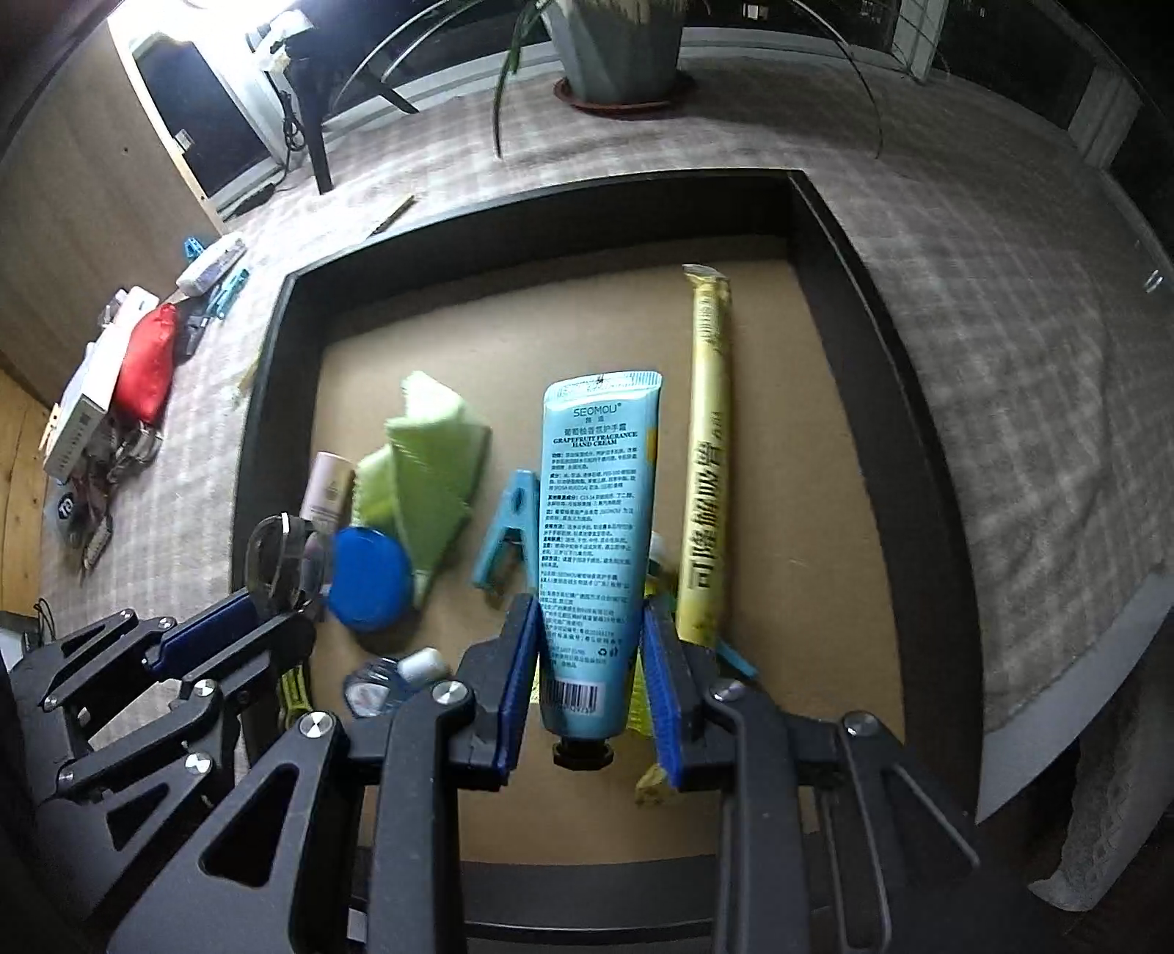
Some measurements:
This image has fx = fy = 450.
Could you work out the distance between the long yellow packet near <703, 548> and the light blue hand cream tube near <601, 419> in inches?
3.0
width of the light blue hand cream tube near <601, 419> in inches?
1.1
